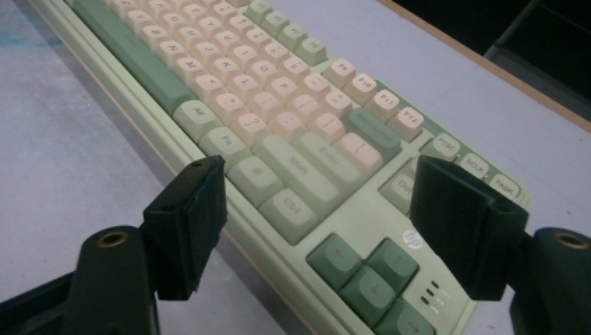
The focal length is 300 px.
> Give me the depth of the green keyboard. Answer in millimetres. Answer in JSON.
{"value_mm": 160}
